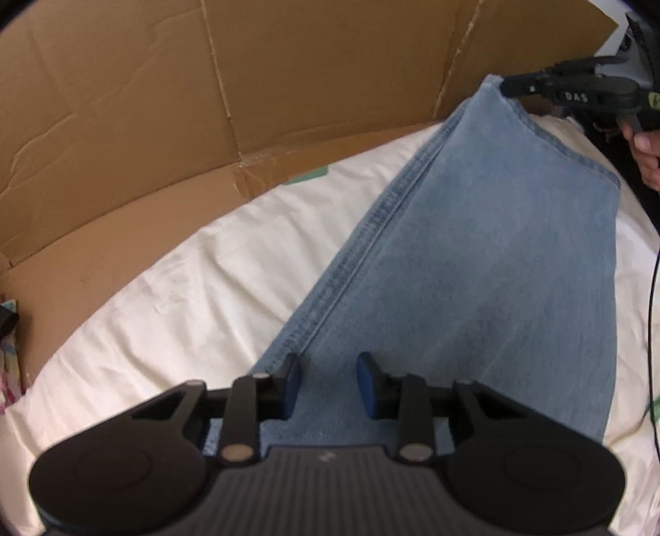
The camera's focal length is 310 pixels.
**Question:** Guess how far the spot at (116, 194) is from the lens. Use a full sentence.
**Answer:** The spot at (116, 194) lies at roughly 0.232 metres from the camera.

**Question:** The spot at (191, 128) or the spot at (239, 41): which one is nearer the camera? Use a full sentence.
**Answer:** Looking at the spot at (191, 128) and the spot at (239, 41), what sits nearer the lens is the spot at (239, 41).

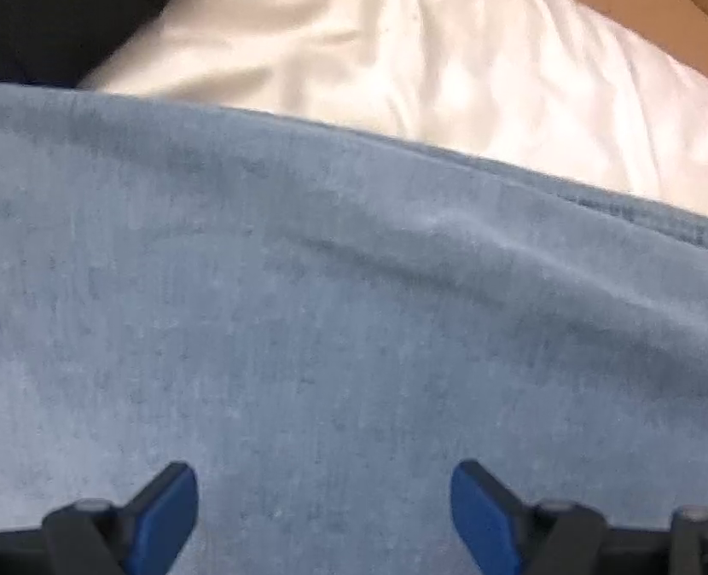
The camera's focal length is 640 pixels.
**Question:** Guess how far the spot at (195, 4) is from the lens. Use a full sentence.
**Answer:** The spot at (195, 4) lies at roughly 0.225 metres from the camera.

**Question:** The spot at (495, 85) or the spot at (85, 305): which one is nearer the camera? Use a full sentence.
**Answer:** Looking at the spot at (495, 85) and the spot at (85, 305), what sits nearer the lens is the spot at (85, 305).

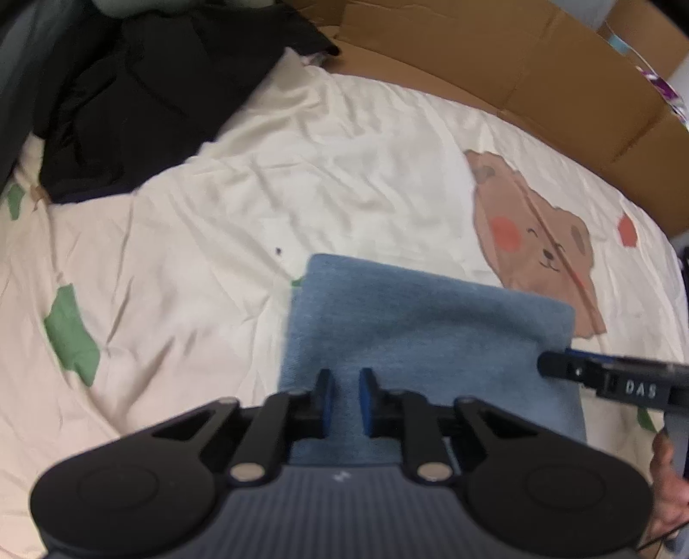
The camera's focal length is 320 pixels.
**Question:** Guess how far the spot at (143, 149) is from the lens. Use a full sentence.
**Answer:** The spot at (143, 149) lies at roughly 0.202 metres from the camera.

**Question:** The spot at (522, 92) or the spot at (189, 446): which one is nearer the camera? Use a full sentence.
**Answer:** Looking at the spot at (522, 92) and the spot at (189, 446), what sits nearer the lens is the spot at (189, 446).

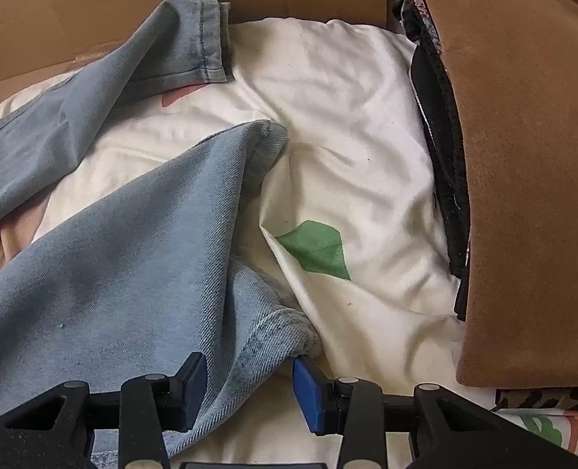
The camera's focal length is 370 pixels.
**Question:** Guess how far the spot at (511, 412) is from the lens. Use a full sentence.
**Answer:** The spot at (511, 412) lies at roughly 0.160 metres from the camera.

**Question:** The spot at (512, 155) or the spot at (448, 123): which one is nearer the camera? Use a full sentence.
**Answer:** Looking at the spot at (512, 155) and the spot at (448, 123), what sits nearer the lens is the spot at (512, 155).

